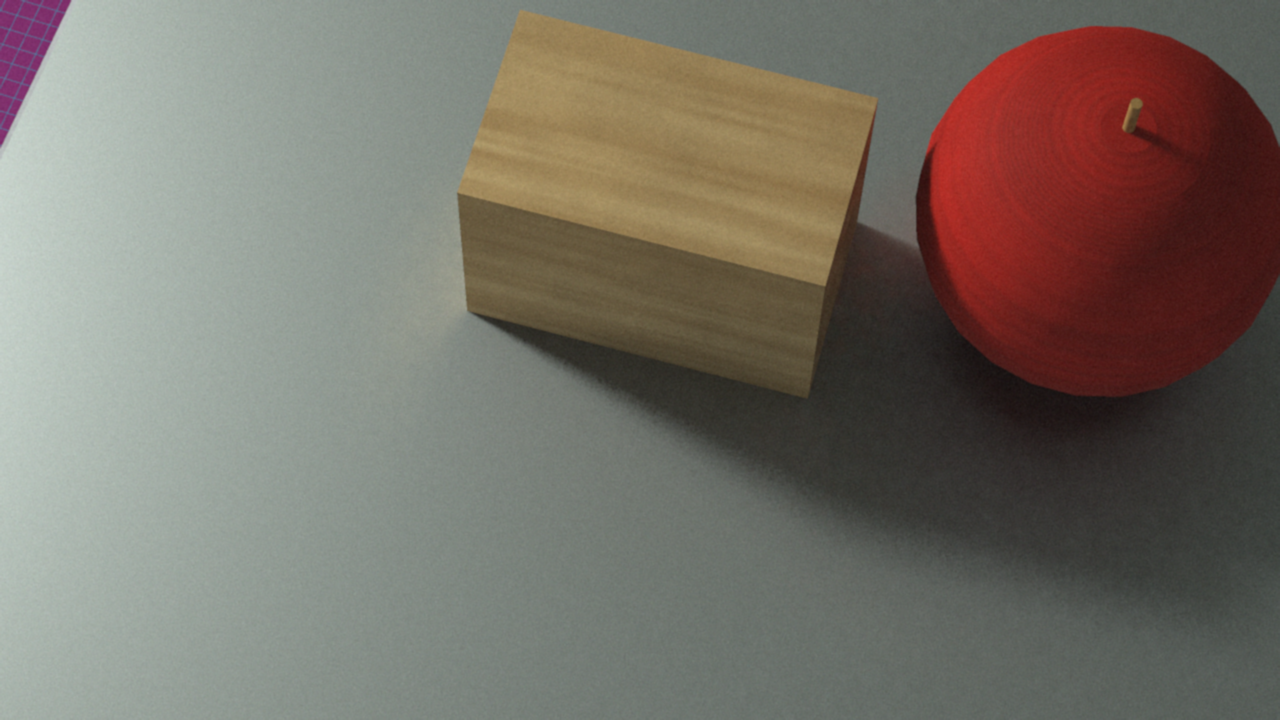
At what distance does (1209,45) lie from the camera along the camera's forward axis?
0.732m

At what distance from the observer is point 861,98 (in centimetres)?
65.9

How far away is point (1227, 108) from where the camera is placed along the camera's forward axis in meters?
0.646

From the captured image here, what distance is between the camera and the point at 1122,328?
640 mm

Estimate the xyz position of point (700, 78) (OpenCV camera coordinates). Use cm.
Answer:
(1.3, -6.1, 66.1)

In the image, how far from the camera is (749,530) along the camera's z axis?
0.678m

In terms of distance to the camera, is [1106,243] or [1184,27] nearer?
[1106,243]

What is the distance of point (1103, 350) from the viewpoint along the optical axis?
2.116 ft

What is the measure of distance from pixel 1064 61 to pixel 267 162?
0.189 meters

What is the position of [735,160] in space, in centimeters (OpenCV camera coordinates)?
(2.0, -4.2, 65.2)

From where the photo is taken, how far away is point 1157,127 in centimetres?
63.7

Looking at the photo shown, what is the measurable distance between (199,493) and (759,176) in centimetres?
14.4

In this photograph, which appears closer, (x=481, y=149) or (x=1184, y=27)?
(x=481, y=149)

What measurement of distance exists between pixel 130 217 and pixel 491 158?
104mm

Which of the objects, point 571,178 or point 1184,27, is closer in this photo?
point 571,178

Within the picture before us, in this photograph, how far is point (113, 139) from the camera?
2.354ft

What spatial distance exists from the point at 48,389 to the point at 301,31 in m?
0.107

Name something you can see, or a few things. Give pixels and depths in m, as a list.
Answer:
- block (663, 202): 0.648 m
